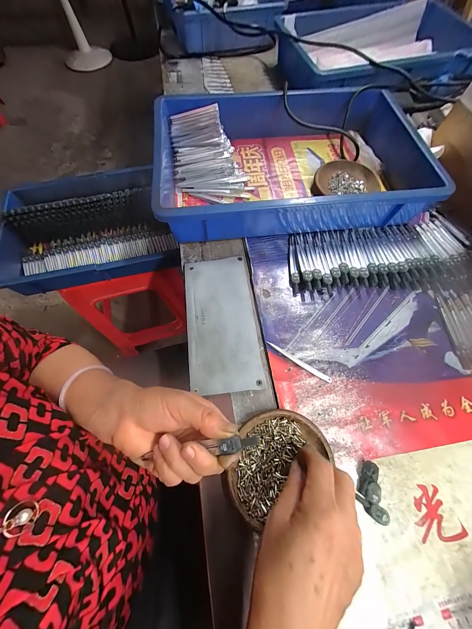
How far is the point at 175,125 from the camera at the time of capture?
1.381 ft

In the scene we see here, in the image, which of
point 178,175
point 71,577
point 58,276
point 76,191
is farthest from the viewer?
point 76,191

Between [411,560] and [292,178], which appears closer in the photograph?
[411,560]

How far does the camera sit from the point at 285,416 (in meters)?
0.266

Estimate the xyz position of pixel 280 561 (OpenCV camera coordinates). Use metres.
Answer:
(0.031, 0.175, 0.162)

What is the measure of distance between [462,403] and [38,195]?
3.102 feet

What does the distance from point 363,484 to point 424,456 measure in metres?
0.084

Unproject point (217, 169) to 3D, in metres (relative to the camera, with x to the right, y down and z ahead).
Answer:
(-0.033, -0.259, 0.405)

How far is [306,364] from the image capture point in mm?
304

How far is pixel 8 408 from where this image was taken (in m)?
0.198

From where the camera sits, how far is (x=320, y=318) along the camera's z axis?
1.086 ft

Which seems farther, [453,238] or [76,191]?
[76,191]

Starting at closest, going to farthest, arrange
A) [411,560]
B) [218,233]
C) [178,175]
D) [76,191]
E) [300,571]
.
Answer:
[300,571] → [411,560] → [218,233] → [178,175] → [76,191]

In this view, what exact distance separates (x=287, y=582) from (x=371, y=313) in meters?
0.306

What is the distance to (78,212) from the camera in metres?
0.537

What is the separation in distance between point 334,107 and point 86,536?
2.397 feet

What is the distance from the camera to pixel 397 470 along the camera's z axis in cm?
26.0

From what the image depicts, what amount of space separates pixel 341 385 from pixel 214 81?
765 mm

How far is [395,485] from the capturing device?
255mm

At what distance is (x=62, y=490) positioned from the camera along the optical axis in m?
0.204

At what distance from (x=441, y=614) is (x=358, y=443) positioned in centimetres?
15.0

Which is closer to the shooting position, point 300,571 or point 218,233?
point 300,571

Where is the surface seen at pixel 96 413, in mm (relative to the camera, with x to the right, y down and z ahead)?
(-143, 102, 234)
